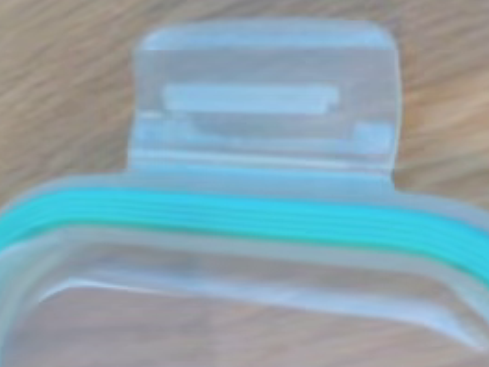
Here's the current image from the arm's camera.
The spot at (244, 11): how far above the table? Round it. 0 inches.
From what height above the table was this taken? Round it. 7 inches.
